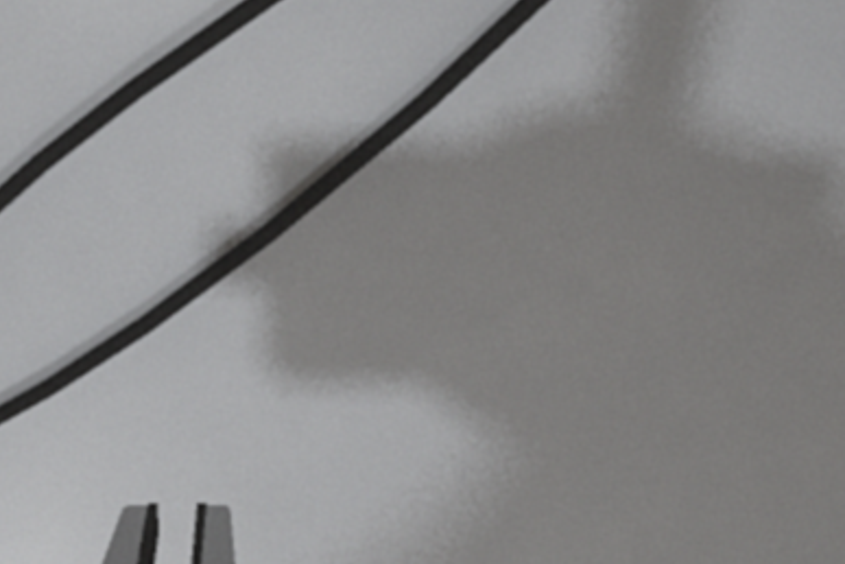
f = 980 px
Question: How far ahead of your fingertips is the spot at pixel (186, 462), counting only the way the gripper faces? A rough figure will do. Reply in plain English.
Answer: Counting only the direction the gripper points, the spot at pixel (186, 462) is ahead of the jaw tips by 17 cm.

Question: How far ahead of your fingertips is the spot at pixel (267, 197), counting only the way the gripper faces? A rough figure will do. Reply in plain English.
Answer: Counting only the direction the gripper points, the spot at pixel (267, 197) is ahead of the jaw tips by 17 cm.

